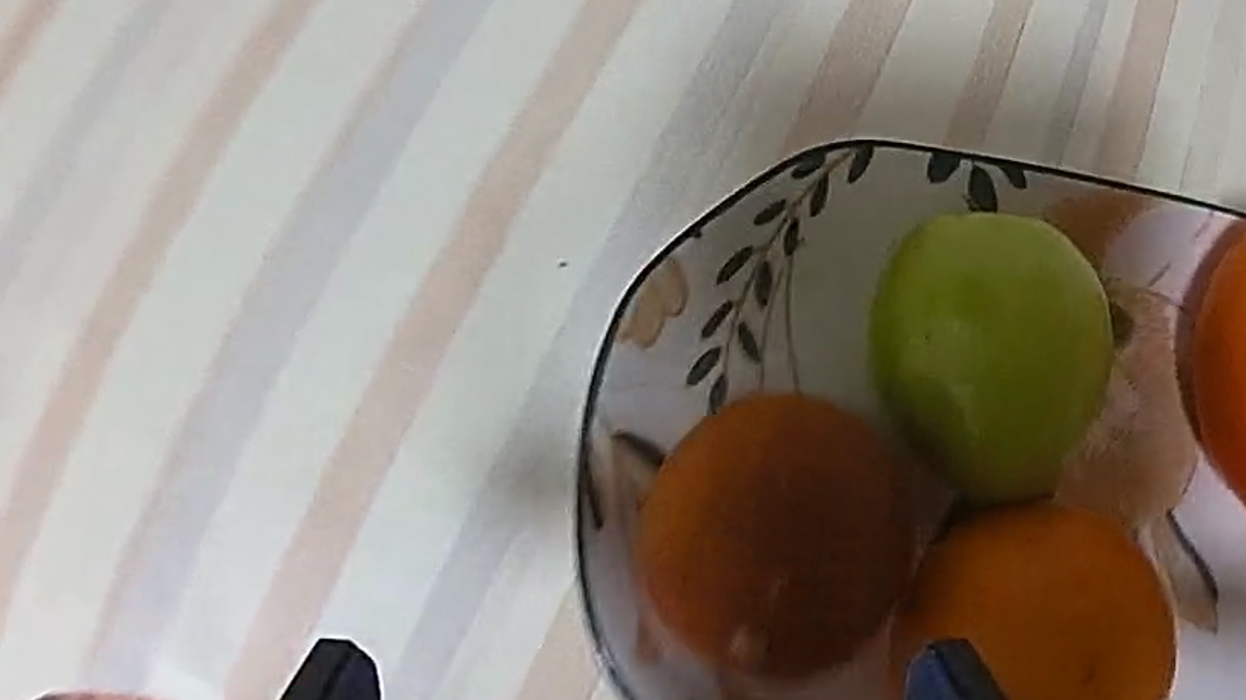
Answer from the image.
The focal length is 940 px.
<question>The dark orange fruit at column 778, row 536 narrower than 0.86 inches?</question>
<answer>No.</answer>
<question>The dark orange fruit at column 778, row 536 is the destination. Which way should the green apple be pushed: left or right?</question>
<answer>Left.</answer>
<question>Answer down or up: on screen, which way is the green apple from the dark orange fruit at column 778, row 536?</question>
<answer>Up.</answer>
